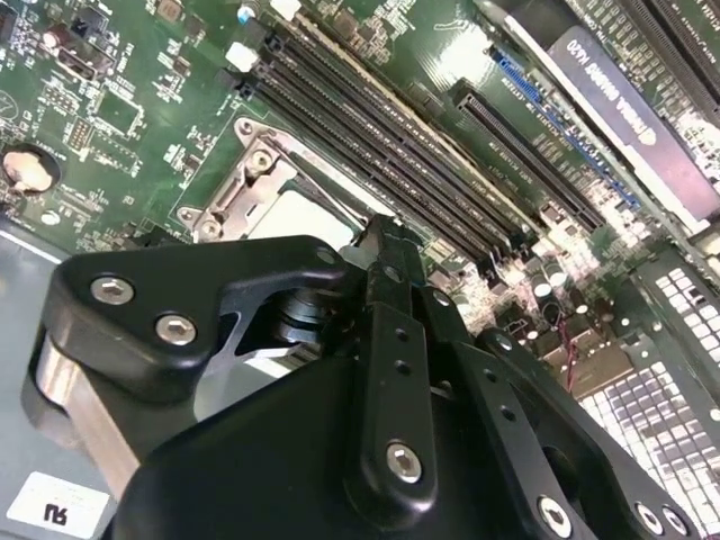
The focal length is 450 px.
What's the camera's distance to the spot at (327, 170)? Answer in a sentence. -> The scene depth at the spot at (327, 170) is 19.6 cm.
In this image, is the spot at (159, 326) over 5 cm away from the camera? Return a boolean. -> True
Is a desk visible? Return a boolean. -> False
